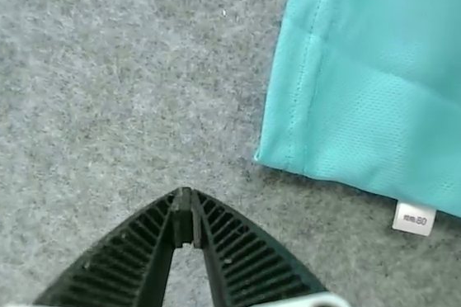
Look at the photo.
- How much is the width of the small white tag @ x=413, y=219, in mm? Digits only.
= 15
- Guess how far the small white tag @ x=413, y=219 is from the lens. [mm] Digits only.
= 149
